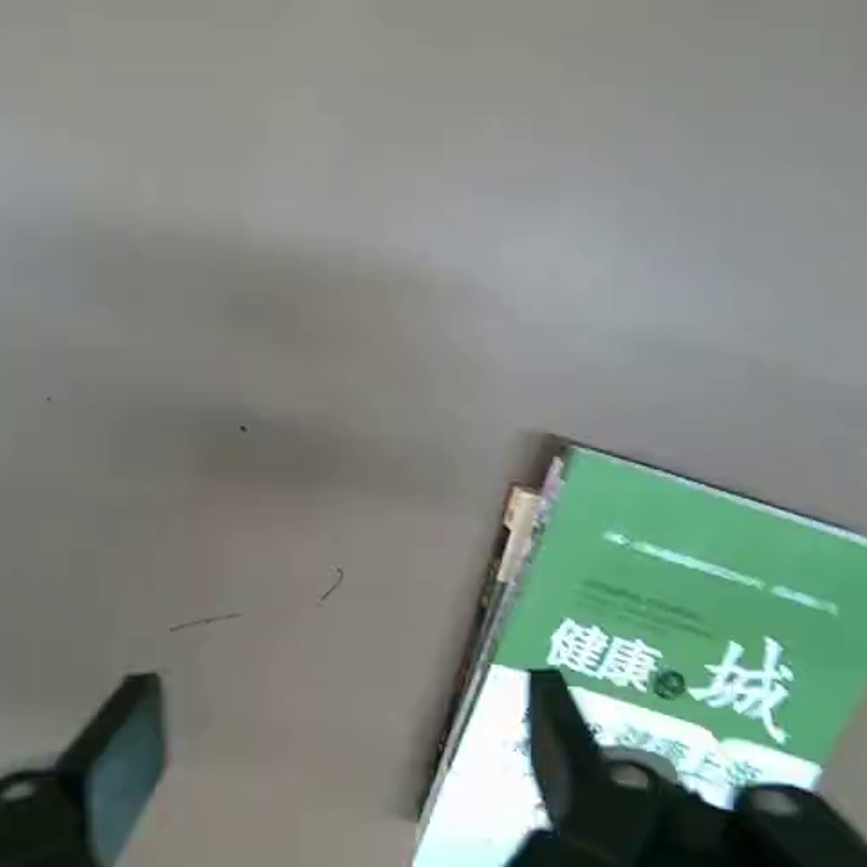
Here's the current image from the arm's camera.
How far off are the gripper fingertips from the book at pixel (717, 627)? 24.1 cm
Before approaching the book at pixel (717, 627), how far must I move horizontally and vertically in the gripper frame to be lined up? right: 16.4 cm and down: 5.6 cm
